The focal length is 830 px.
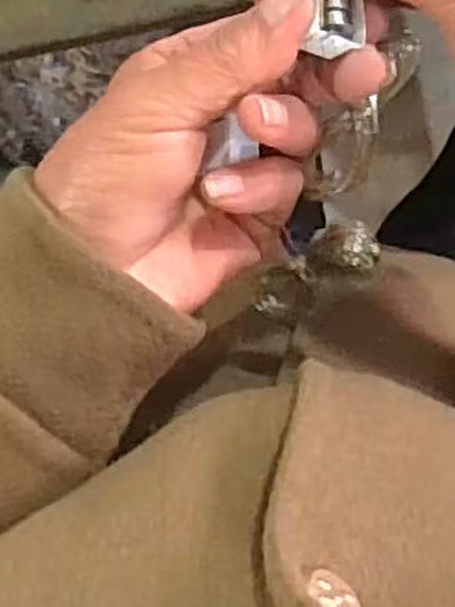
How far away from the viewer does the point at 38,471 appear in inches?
9.81

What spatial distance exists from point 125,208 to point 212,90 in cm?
4.1

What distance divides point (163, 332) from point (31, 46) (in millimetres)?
145

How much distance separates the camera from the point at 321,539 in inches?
7.75

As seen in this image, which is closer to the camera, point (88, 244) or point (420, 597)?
point (420, 597)

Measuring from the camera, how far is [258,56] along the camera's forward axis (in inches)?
8.70

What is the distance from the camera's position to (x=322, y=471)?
0.21 m

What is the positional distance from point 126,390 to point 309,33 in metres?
0.12

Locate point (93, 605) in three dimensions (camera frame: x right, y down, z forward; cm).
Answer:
(-2.9, 6.4, 19.1)

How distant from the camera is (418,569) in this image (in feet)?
0.66

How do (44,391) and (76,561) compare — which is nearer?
(76,561)

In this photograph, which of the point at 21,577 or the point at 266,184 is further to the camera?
the point at 266,184

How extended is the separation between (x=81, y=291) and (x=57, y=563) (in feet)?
0.23

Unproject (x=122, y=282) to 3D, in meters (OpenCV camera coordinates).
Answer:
(-0.030, -0.006, 0.235)

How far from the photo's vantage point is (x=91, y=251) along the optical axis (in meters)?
0.23

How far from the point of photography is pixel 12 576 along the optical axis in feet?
0.65

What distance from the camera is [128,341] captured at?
245mm

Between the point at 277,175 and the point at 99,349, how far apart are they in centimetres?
7.4

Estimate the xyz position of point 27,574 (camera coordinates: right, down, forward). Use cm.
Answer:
(-4.5, 6.0, 19.8)

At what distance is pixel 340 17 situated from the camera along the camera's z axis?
0.22 m
